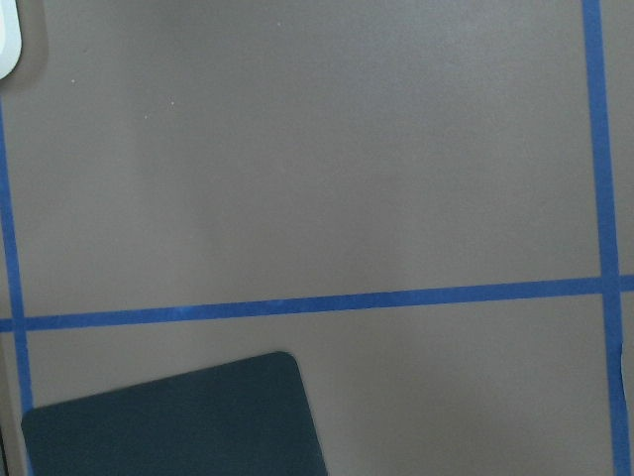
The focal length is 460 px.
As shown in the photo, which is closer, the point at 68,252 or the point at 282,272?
the point at 282,272

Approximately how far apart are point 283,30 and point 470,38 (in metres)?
0.116

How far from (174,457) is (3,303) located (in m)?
0.166

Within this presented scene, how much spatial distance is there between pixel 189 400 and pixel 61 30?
0.270m

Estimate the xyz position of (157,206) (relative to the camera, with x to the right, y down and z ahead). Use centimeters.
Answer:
(-10.9, -2.0, 31.1)

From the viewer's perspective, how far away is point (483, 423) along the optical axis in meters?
0.285

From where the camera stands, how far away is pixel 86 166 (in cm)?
31.7

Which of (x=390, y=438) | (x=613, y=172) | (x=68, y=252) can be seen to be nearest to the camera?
(x=613, y=172)

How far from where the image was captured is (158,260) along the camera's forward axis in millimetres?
312

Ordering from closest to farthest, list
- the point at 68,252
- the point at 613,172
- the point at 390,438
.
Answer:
the point at 613,172 < the point at 390,438 < the point at 68,252

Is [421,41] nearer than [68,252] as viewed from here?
Yes

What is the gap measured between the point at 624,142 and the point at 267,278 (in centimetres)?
23.2

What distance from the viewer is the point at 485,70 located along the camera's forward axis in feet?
0.911

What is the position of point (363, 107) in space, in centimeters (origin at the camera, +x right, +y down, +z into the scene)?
(2.9, -8.1, 28.9)

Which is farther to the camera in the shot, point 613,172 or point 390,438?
point 390,438

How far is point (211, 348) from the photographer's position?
0.309 metres

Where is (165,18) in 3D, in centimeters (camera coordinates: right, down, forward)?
(-10.1, -14.6, 30.5)

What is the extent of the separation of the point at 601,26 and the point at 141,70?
0.290m

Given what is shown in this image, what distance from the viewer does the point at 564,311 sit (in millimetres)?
276

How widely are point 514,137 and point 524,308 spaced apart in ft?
0.343

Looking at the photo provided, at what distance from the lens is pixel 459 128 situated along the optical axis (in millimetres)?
281

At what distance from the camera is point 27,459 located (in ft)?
1.086

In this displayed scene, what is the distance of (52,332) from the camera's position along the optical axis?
1.067 ft
